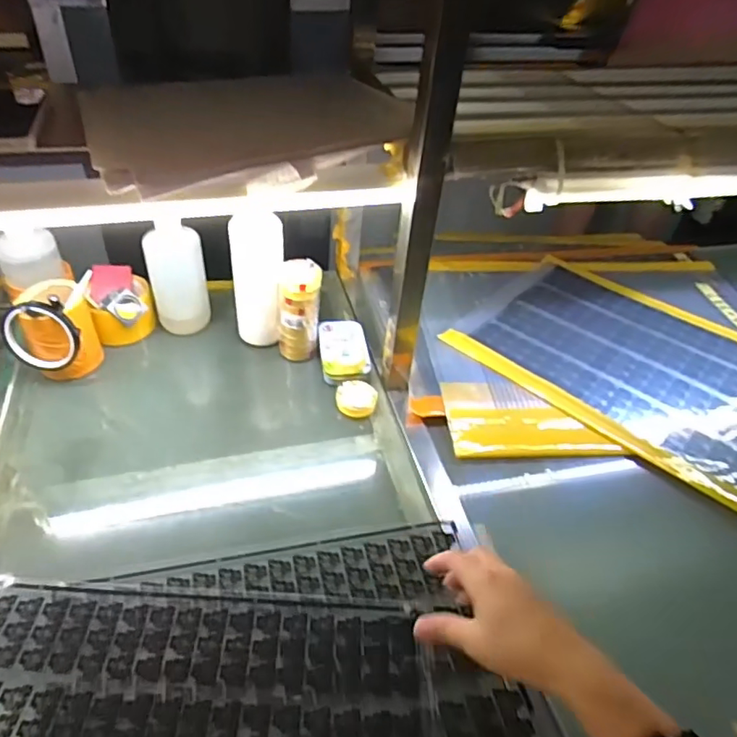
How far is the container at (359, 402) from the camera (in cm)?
70.9
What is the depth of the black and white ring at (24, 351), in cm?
67.9
